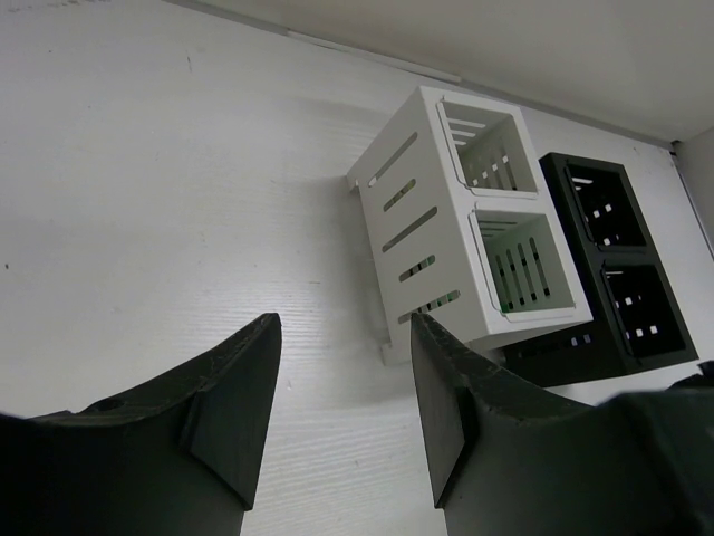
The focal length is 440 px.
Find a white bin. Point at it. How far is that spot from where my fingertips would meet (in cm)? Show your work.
Where the fingertips would meet: at (343, 322), depth: about 14.9 cm
White bin: at (470, 248), depth: about 28.8 cm
Ahead = object depth - fingertip depth = 28.8 - 14.9 = 13.9 cm
Right of the fingertips: about 7.8 cm
Down from the fingertips: about -3.3 cm
Total distance = sqrt(ahead^2 + right^2 + down^2) = sqrt(13.9^2 + 7.8^2 + (-3.3)^2) = 16.3 cm
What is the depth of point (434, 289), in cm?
31.7
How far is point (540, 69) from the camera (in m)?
0.59
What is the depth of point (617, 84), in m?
0.64
